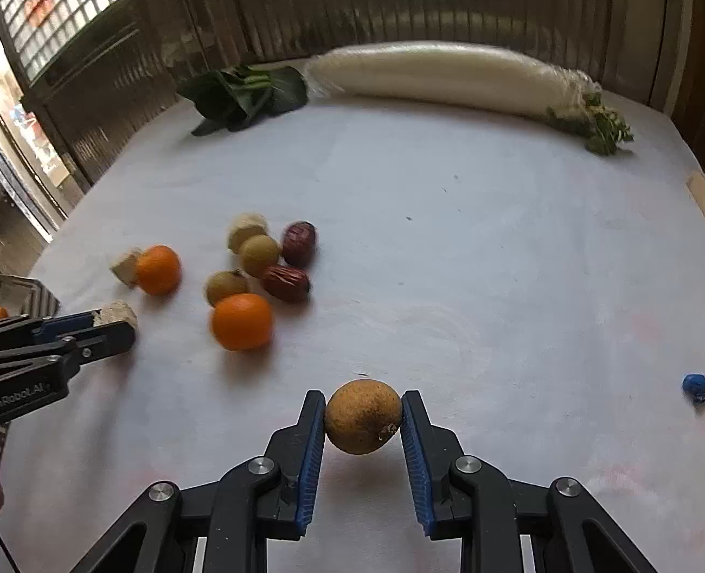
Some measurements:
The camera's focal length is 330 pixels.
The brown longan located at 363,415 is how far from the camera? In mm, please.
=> 102
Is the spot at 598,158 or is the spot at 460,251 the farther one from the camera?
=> spot at 598,158
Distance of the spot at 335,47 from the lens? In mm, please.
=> 461
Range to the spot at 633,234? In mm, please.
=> 171
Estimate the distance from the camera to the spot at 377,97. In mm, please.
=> 329
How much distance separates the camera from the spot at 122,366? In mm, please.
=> 174
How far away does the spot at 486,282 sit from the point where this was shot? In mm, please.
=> 168
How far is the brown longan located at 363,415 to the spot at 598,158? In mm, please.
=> 297
